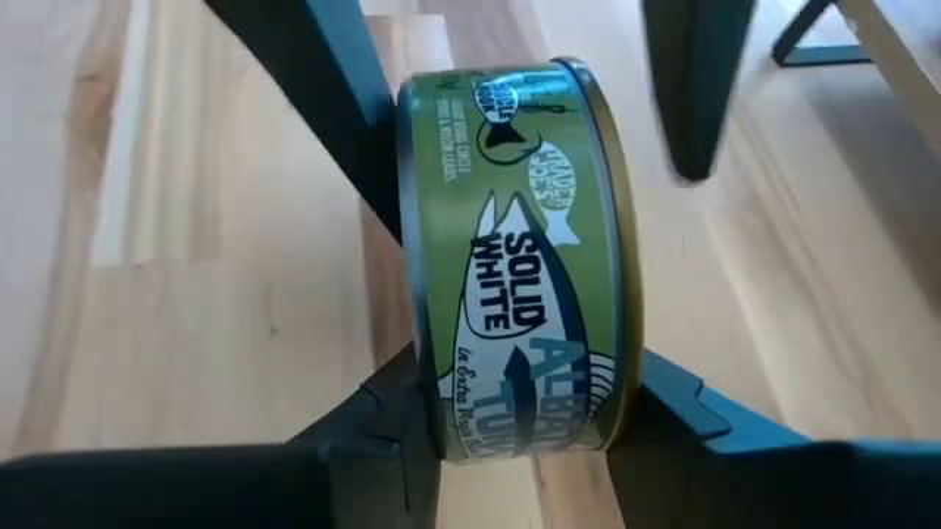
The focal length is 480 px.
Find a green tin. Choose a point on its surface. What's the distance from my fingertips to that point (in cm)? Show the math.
Where the fingertips would meet: pixel (526, 347), depth ≈ 10.9 cm
Green tin: pixel (515, 193), depth ≈ 7.1 cm
Forward = object depth - fingertip depth = 7.1 - 10.9 = -3.8 cm
Right of the fingertips ≈ -0.5 cm
Down from the fingertips ≈ -2.9 cm
Total distance = √(forward² + right² + down²) = √((-3.8)² + (-0.5)² + (-2.9)²) = 4.8 cm
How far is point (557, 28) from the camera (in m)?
0.227
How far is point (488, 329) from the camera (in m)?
0.071
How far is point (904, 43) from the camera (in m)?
0.176
